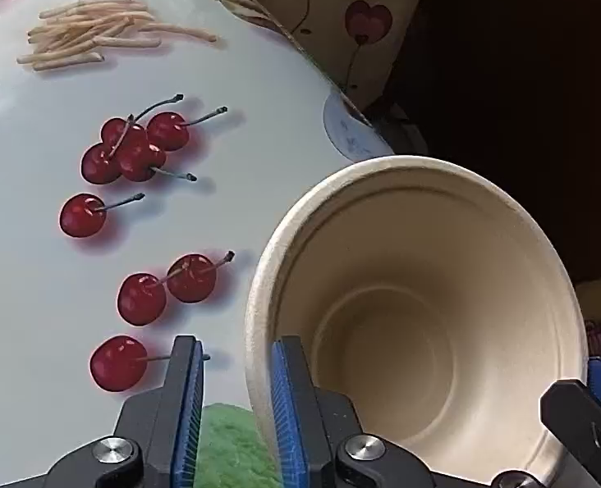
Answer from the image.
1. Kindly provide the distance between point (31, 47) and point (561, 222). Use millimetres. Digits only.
865
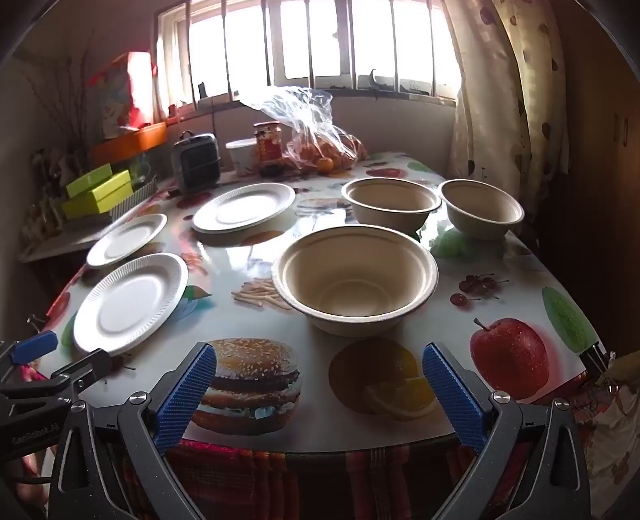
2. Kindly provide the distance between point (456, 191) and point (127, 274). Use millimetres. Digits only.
498
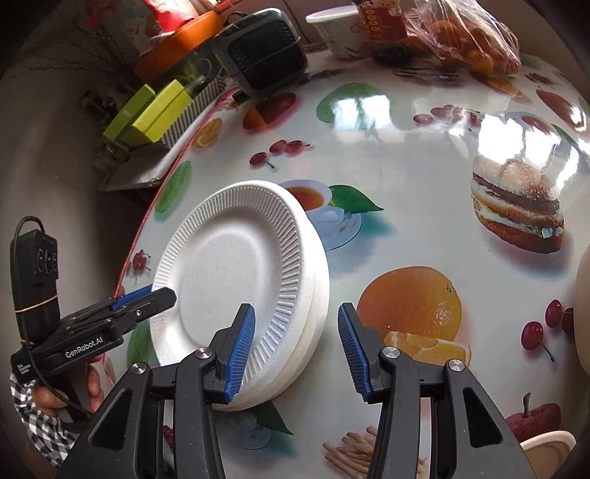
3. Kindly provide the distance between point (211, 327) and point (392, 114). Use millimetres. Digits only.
247
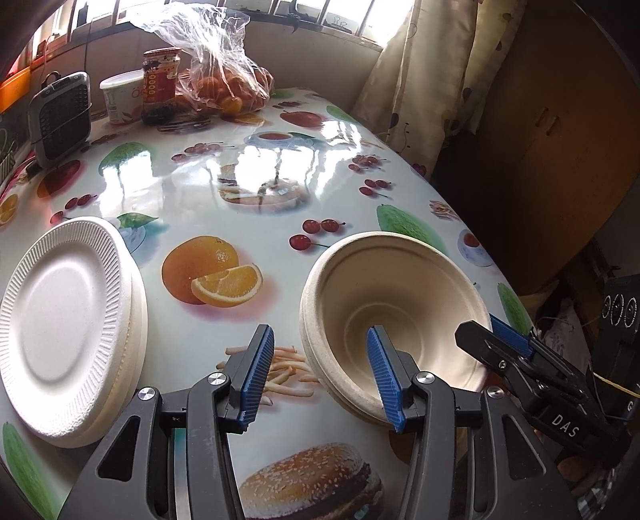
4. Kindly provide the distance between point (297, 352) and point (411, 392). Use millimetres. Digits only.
104
